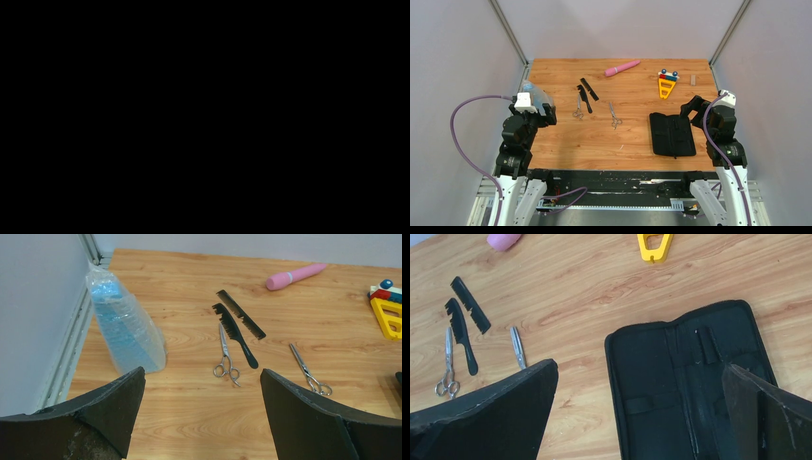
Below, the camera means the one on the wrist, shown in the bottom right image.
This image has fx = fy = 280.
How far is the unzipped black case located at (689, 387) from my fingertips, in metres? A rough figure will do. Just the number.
0.24
